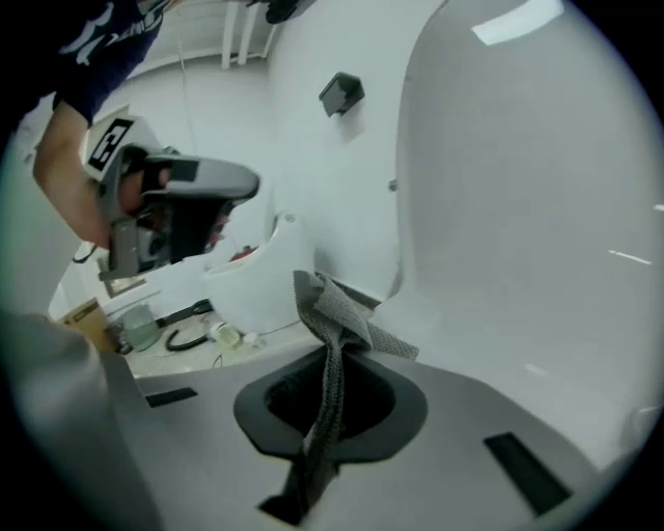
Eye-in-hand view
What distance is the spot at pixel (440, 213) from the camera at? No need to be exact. 13cm.
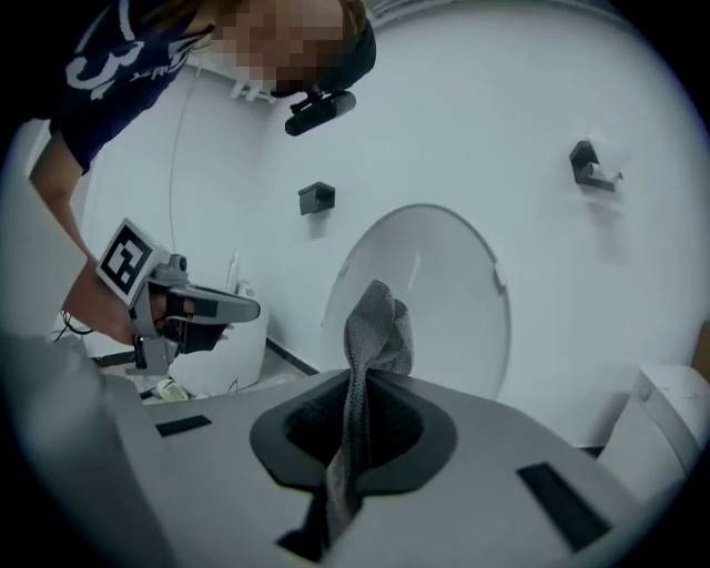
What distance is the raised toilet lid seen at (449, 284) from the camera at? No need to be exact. 23cm.
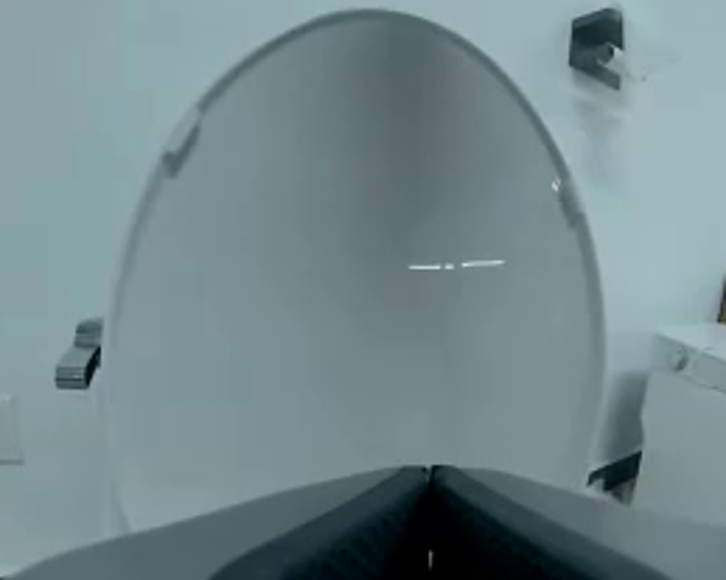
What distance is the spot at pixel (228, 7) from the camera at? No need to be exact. 48cm.
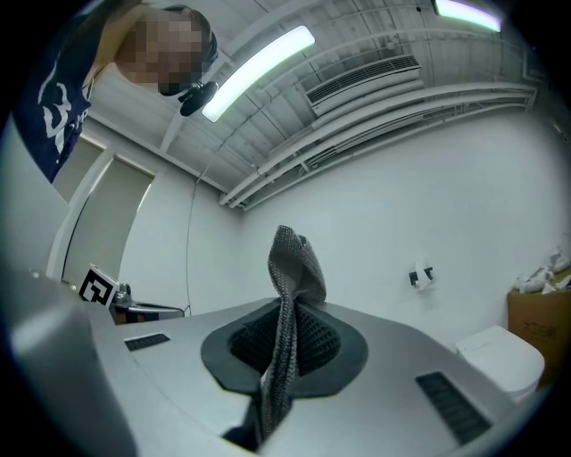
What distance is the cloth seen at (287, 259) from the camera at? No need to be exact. 10cm.
